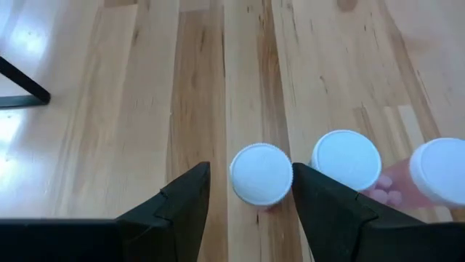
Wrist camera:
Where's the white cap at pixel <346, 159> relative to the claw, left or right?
Right.
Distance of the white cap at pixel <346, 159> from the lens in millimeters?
Approximately 95 mm.
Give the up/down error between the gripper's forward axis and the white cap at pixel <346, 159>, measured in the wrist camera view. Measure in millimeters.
Up 13 mm.
